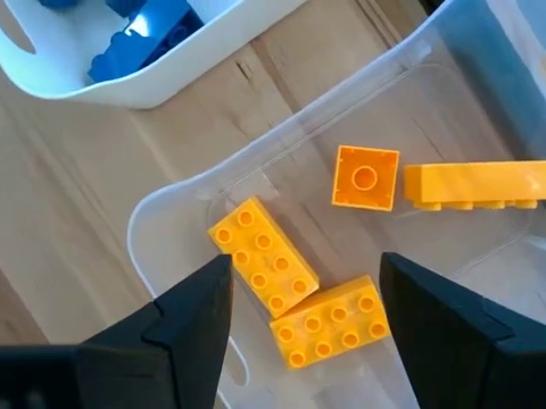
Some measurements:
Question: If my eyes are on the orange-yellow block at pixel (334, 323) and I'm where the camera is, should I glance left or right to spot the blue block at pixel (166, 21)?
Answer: left

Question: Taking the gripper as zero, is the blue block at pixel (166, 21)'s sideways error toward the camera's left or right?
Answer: left

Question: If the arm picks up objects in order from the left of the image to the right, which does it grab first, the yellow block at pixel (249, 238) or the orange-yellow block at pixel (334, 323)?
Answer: the yellow block

